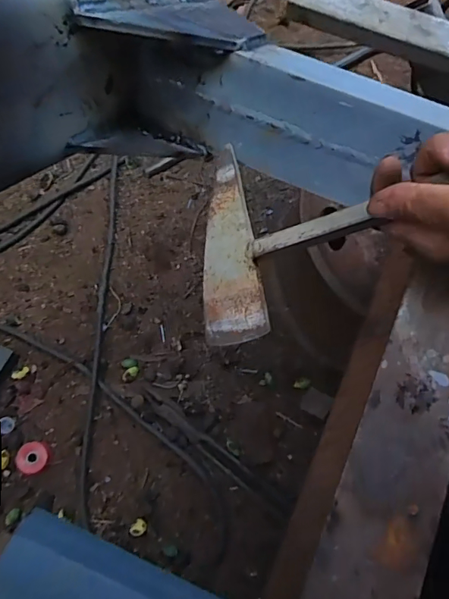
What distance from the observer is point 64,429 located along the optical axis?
93.2cm

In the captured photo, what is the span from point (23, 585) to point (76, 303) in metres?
0.788

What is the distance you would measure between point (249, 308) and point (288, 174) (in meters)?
0.184

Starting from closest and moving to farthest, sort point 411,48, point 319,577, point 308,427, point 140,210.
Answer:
point 319,577
point 411,48
point 308,427
point 140,210

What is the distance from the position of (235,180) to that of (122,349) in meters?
0.684

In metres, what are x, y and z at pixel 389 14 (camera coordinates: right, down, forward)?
(0.218, -0.378, 0.628)

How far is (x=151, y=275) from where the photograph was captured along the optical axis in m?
1.046

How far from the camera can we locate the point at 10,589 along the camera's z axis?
27.8cm

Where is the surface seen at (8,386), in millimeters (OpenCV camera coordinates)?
(-434, 175, 953)

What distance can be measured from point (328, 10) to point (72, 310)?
2.401ft

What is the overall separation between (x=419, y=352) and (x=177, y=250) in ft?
2.179

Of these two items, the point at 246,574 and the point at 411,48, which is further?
the point at 246,574

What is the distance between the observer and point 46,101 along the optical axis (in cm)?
36.8

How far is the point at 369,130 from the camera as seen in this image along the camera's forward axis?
0.422m

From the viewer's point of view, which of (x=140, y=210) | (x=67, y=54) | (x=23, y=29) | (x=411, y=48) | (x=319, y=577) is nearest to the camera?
(x=23, y=29)

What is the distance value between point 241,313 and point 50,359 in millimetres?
741

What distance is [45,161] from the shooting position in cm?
40.4

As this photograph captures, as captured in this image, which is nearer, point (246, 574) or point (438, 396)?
point (438, 396)

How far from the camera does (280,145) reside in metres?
0.453

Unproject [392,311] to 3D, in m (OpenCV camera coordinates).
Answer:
(0.250, 0.018, 0.706)

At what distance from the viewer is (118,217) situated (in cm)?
109.1

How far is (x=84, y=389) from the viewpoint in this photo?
953mm

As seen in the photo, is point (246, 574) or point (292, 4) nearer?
point (292, 4)
